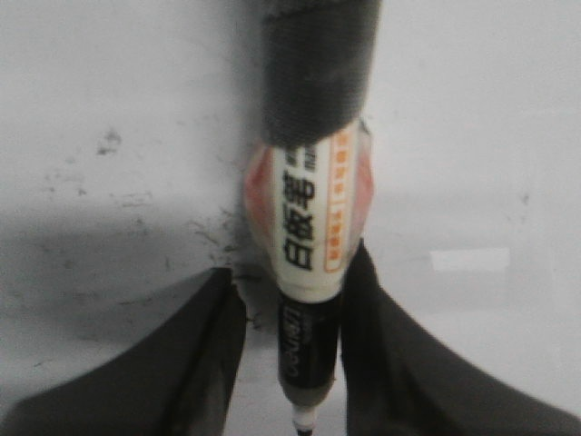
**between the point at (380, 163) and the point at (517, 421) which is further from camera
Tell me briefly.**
The point at (380, 163) is further.

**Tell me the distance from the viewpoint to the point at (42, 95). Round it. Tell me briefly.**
4 inches.

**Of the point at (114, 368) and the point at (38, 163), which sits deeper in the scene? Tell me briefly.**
The point at (38, 163), it's more distant.

